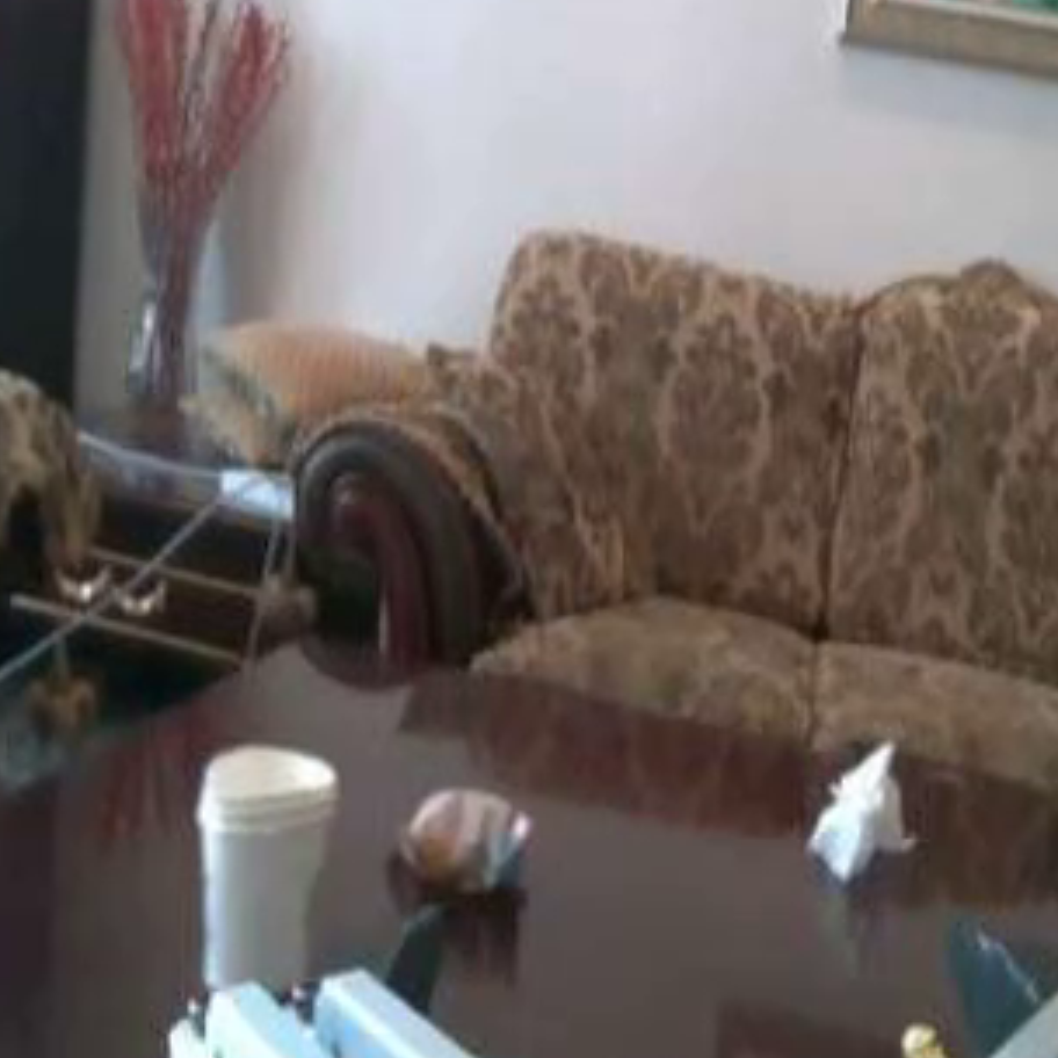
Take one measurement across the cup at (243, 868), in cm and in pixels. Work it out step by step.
Actual size ≈ 6.6 cm
Endpoints: (200, 868), (321, 868)
Apparent size = 321 − 200 = 121 px
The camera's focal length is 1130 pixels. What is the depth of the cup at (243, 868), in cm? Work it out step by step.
Depth = focal length × actual size ÷ apparent size = 1130 × 6.6 ÷ 121 = 61.6 cm
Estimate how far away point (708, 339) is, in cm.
225.3
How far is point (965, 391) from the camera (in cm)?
219.6
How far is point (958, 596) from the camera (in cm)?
215.0
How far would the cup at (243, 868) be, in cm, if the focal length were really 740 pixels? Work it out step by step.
Depth = focal length × actual size ÷ apparent size = 740 × 6.6 ÷ 121 = 40.4 cm
